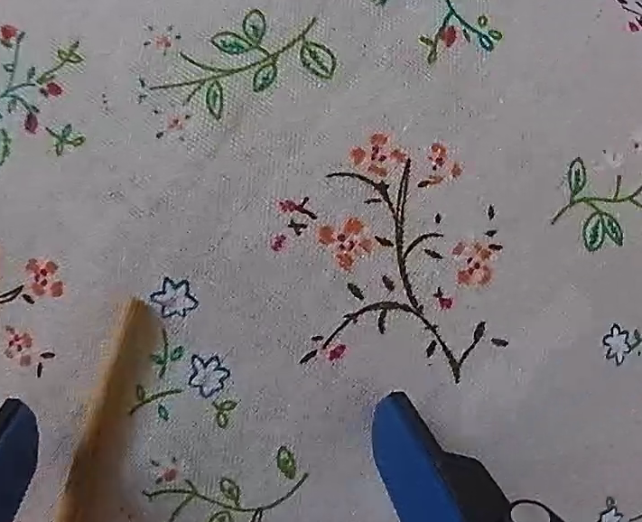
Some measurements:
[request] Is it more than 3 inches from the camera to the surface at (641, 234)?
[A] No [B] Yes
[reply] B
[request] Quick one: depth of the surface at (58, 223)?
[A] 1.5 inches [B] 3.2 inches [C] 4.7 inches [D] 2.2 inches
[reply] C
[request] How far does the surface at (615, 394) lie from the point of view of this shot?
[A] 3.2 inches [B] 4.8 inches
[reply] B
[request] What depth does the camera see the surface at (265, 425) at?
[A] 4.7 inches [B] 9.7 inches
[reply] A
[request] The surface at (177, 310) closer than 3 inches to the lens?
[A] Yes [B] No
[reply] B
